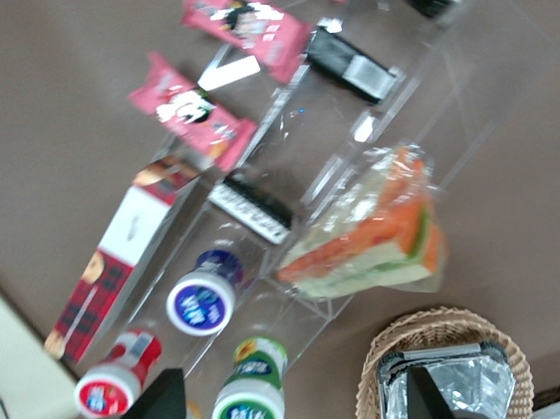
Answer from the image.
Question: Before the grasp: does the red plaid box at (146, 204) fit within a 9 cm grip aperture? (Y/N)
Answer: Y.

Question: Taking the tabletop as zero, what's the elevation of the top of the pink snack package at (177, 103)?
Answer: Its top is 6.8 cm up.

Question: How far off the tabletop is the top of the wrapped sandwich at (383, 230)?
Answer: Its top is 25.6 cm up.

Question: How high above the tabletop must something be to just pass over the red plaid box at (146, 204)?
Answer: Its top is 11.4 cm up.

